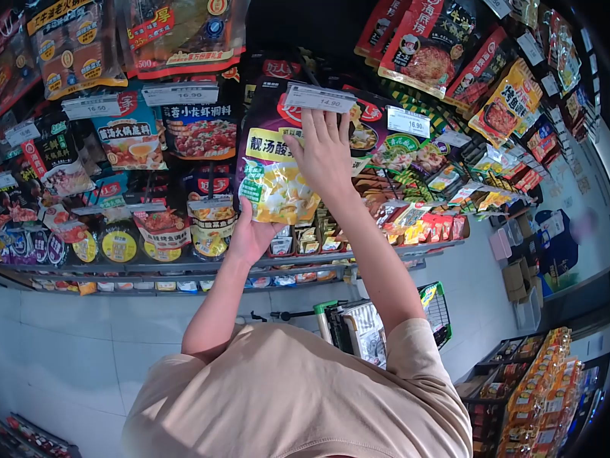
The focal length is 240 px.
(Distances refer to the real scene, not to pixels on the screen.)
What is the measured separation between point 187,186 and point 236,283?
314 mm

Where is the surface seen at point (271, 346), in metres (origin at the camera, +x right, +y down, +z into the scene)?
(-0.056, 0.206, 0.371)

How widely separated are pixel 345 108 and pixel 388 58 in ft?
0.370

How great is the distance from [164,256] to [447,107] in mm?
1173

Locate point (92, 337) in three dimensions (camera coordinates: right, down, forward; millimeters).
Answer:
(-1422, 747, 954)

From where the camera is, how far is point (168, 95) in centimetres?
22.7

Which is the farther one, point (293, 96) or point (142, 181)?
point (142, 181)

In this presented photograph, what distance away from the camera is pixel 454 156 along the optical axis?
732mm

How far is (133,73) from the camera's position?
0.187 metres

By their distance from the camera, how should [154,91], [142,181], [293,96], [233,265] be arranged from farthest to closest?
[142,181] > [233,265] > [293,96] > [154,91]

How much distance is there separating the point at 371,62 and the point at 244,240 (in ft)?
1.286

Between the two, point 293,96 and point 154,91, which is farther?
point 293,96

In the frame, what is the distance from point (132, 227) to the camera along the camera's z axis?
0.739 metres

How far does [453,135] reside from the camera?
40.1 cm

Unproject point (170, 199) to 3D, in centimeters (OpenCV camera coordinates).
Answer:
(-36.2, -8.0, 55.6)

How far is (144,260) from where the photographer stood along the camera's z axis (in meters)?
0.808

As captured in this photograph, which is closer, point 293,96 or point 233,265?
point 293,96

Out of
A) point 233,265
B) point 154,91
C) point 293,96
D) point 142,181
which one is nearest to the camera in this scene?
point 154,91

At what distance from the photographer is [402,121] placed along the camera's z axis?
0.342 m

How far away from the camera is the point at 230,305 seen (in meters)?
0.435

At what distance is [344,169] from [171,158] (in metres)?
0.476

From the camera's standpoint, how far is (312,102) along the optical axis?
0.307 meters

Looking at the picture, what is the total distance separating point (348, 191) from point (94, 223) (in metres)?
1.005
